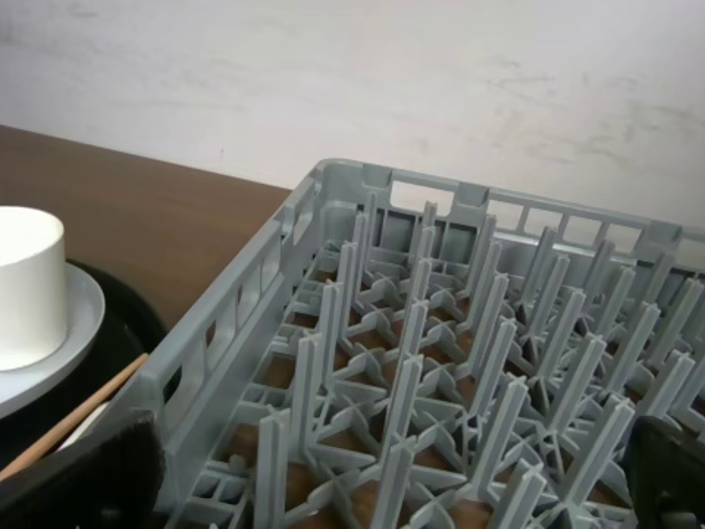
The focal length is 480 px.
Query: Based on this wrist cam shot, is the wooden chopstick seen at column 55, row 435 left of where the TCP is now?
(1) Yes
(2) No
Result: 1
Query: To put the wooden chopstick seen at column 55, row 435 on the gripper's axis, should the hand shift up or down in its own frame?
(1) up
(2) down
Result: 2
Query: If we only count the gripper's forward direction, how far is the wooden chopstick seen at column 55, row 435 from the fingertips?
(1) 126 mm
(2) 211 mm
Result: 1
